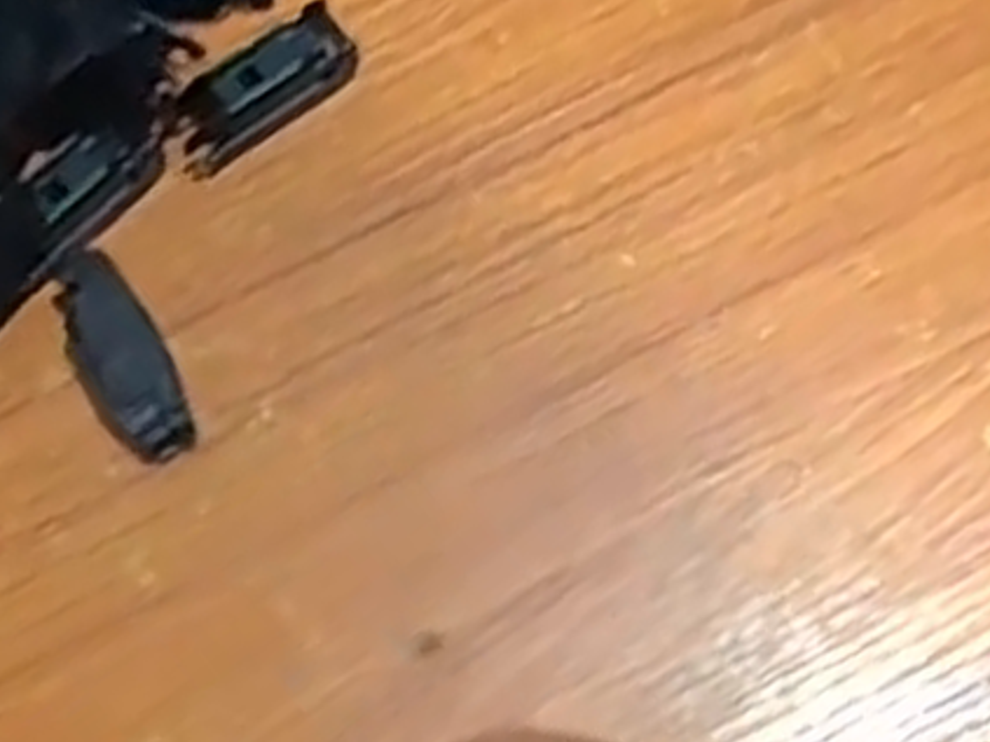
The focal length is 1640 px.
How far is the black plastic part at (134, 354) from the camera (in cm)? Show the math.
Edge pixels: (68, 257), (174, 458)
Actual span ≈ 5.2 cm
Apparent span = √((174 - 68)² + (458 - 257)²) = 227 px
Depth = focal length × actual span / apparent span = 1640 × 5.2 / 227 = 37.6 cm
